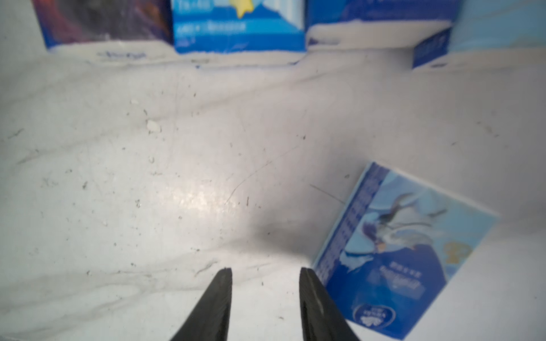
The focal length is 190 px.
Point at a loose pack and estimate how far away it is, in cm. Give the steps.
Location: (398, 251)
Edge pixels: (359, 325), (433, 188)
Span in the image = √((433 − 359)² + (325 − 188)²) = 156 px
Physical span ≈ 7.2 cm
Depth = focal length × physical span / span in the image = 190 × 7.2 / 156 = 8.8 cm
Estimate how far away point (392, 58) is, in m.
0.094
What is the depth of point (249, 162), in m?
0.111
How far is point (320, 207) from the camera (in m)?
0.114
